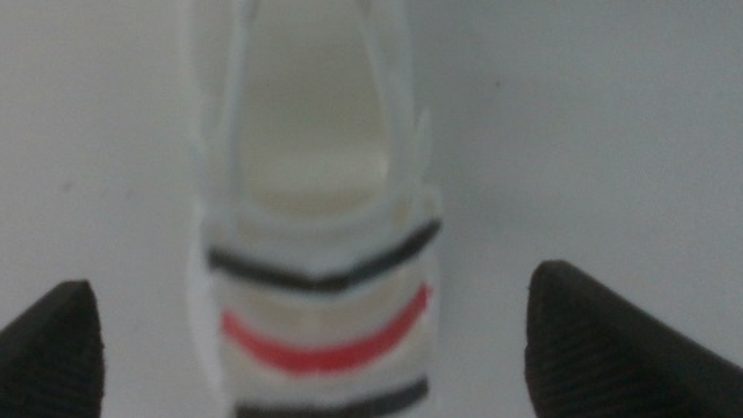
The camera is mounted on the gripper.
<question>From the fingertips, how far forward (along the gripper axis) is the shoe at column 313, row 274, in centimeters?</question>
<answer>5.0 centimeters.</answer>
